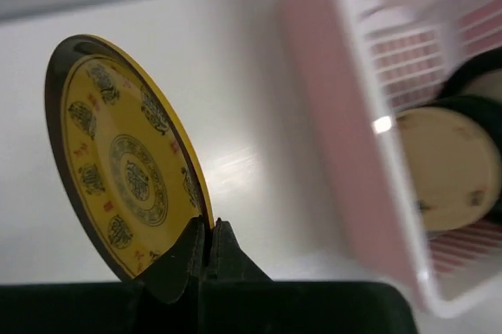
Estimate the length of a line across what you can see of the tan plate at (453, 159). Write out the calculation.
Actual size ≈ 13.8 cm
Opposite edges: (440, 108), (470, 223)
Size in pixels = sqrt((470 - 440)^2 + (223 - 108)^2) = 119 px
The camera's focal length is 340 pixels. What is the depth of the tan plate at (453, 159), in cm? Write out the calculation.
Depth = focal length * actual size / size in pixels = 340 * 13.8 / 119 = 39.4 cm
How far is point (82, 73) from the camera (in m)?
0.162
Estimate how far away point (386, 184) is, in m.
0.347
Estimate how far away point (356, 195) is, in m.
0.429
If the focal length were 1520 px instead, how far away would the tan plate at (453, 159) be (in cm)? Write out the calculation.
Depth = focal length * actual size / size in pixels = 1520 * 13.8 / 119 = 176.3 cm
